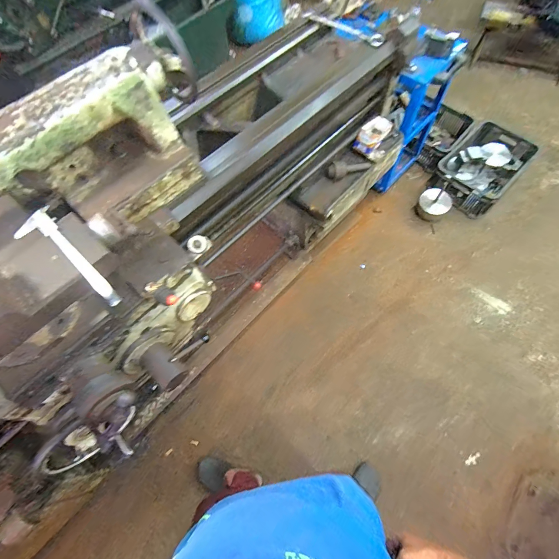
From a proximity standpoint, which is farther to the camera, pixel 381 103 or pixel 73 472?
pixel 381 103

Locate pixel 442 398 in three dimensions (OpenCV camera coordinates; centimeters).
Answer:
(73.1, 53.4, 139.6)

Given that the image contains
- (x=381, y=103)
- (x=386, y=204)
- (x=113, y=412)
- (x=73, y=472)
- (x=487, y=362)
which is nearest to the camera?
(x=113, y=412)

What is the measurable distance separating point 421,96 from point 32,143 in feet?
4.620

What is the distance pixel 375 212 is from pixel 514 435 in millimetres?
1262

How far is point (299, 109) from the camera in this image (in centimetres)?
97.8

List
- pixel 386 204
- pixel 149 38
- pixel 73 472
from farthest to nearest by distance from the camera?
pixel 386 204
pixel 73 472
pixel 149 38

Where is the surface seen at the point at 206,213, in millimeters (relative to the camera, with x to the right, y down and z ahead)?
(-213, -193, 908)

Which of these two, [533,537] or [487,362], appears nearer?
[533,537]

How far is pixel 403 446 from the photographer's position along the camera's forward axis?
4.414 feet

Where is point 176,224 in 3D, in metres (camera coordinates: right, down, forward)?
(-0.266, -0.141, 0.804)

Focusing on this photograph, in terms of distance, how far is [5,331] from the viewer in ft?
1.786

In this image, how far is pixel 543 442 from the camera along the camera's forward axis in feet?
4.264

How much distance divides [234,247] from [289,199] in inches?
18.09

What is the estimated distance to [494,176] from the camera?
1.841m

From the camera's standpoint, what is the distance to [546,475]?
122.3cm

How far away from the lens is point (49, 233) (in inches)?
24.28

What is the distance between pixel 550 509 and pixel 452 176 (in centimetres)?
156.3

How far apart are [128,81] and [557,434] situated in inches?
76.77

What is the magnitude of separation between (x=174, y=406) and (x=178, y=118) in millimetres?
1206

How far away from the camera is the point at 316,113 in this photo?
0.984 meters

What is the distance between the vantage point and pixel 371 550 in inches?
17.29

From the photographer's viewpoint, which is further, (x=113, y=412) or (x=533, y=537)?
(x=533, y=537)
